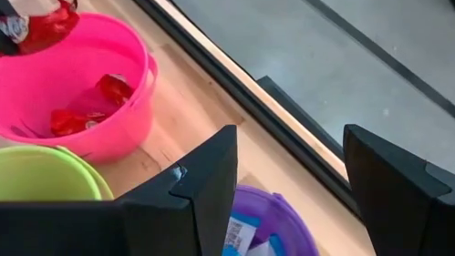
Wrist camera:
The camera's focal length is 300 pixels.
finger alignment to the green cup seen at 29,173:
left: 9 inches and down: 4 inches
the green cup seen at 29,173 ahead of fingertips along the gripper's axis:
5 inches
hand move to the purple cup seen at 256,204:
left: 1 inch, down: 5 inches and forward: 4 inches
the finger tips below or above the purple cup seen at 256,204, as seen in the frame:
above
